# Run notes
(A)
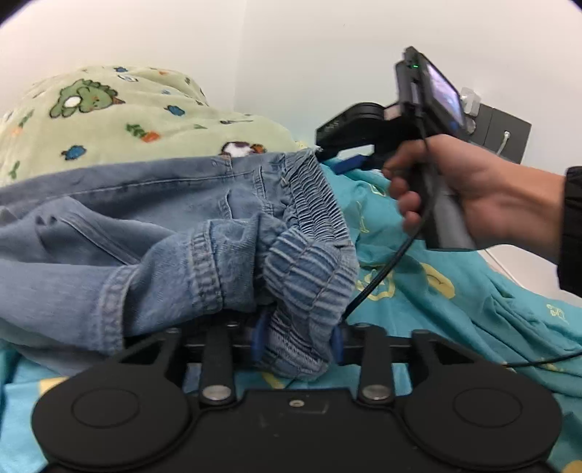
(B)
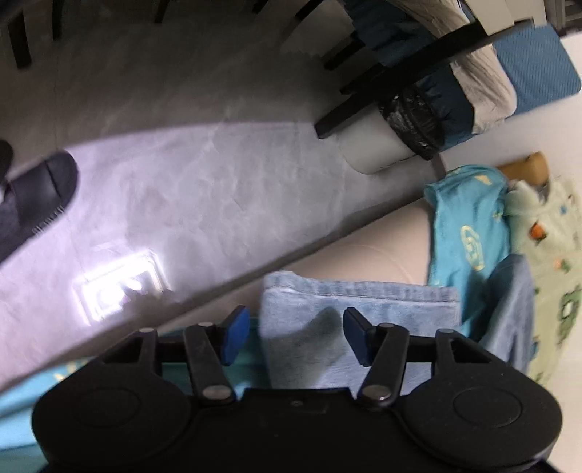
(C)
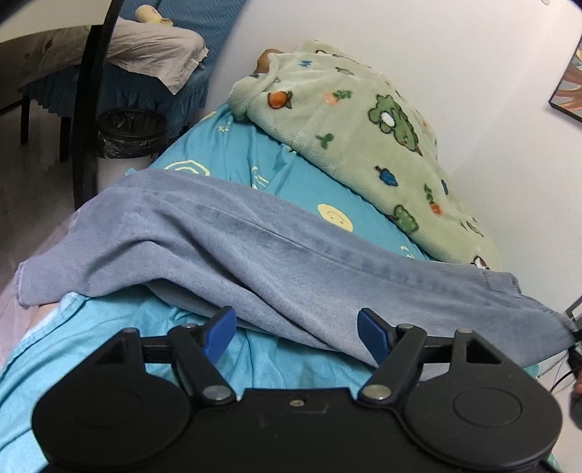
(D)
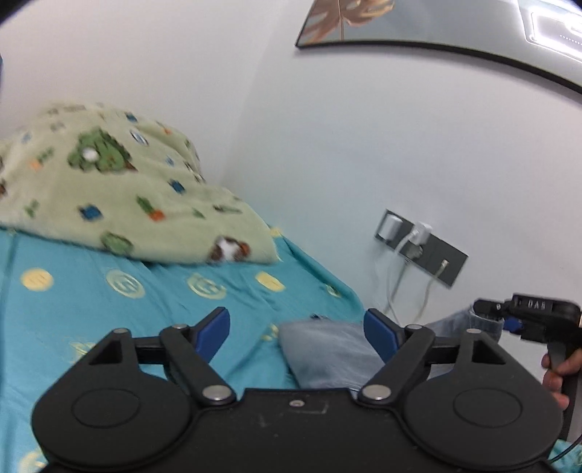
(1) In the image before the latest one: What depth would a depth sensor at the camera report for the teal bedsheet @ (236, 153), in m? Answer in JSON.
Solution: {"answer_m": 0.444}
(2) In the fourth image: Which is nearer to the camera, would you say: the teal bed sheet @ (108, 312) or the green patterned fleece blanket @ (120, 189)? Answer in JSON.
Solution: {"answer": "teal bed sheet"}
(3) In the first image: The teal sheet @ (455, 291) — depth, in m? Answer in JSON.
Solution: {"answer_m": 0.275}
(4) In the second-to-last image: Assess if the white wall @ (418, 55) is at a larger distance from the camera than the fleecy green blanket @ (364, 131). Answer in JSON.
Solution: {"answer": true}
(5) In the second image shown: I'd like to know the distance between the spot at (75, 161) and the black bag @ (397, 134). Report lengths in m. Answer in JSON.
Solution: {"answer_m": 0.745}
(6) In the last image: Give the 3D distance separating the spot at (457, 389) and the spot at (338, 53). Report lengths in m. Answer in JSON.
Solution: {"answer_m": 1.019}
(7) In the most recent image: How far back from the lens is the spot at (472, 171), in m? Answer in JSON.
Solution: {"answer_m": 0.507}
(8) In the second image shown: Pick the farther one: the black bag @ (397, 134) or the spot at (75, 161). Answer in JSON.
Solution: {"answer": "black bag @ (397, 134)"}
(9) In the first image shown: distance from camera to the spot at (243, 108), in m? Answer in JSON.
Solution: {"answer_m": 1.052}
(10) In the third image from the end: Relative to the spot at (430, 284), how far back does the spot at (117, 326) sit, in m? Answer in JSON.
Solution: {"answer_m": 0.141}
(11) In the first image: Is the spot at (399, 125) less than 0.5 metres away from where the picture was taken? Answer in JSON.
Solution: {"answer": true}
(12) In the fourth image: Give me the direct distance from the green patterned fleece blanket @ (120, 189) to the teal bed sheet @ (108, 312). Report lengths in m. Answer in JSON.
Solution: {"answer_m": 0.325}
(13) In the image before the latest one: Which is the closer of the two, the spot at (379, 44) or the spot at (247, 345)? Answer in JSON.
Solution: {"answer": "spot at (247, 345)"}
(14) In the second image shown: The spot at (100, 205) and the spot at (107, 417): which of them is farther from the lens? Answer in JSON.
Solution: {"answer": "spot at (100, 205)"}
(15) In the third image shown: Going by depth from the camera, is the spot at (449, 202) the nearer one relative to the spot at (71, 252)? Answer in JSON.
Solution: {"answer": false}
